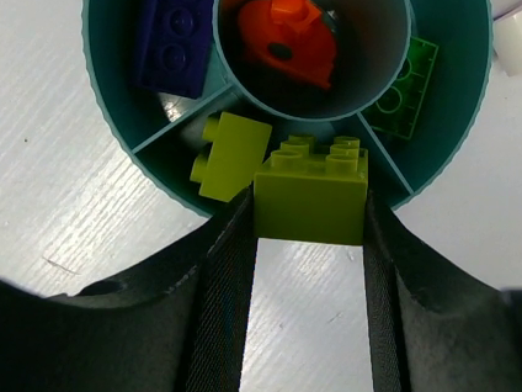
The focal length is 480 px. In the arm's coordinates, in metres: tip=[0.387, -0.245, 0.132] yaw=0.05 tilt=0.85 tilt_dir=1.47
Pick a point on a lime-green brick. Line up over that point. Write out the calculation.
Lime-green brick: at (312, 191)
Spot straight below the gripper: (310, 197)
Gap right in the image ≈ -0.001 m
Gap up in the image ≈ 0.003 m
Image right, in the arm's axes = (cos(yaw), sin(yaw)) = (cos(0.05), sin(0.05)) = (0.999, 0.050)
Image up, in the arm's axes = (-sin(yaw), cos(yaw)) = (-0.050, 0.999)
Move = gap right × image right + gap up × image up = -0.001 × (0.999, 0.050) + 0.003 × (-0.050, 0.999) = (-0.001, 0.003) m
Goal = tip + move = (0.387, -0.245) + (-0.001, 0.003) = (0.386, -0.242) m
Distance to move = √((-0.001)² + 0.003²) = 0.003 m
Lined up before moving (within 0.02 m)? 0.003 < 0.02, so yes
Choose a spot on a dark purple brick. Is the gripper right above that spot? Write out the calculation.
Dark purple brick: at (177, 17)
Spot straight below the gripper: (310, 197)
Gap right in the image ≈ -0.049 m
Gap up in the image ≈ 0.067 m
Image right, in the arm's axes = (cos(yaw), sin(yaw)) = (cos(0.05), sin(0.05)) = (0.999, 0.050)
Image up, in the arm's axes = (-sin(yaw), cos(yaw)) = (-0.050, 0.999)
Move = gap right × image right + gap up × image up = -0.049 × (0.999, 0.050) + 0.067 × (-0.050, 0.999) = (-0.052, 0.064) m
Goal = tip + move = (0.387, -0.245) + (-0.052, 0.064) = (0.335, -0.181) m
Distance to move = √((-0.052)² + 0.064²) = 0.082 m
Lined up (within 0.02 m)? 0.082 ≥ 0.02, so no
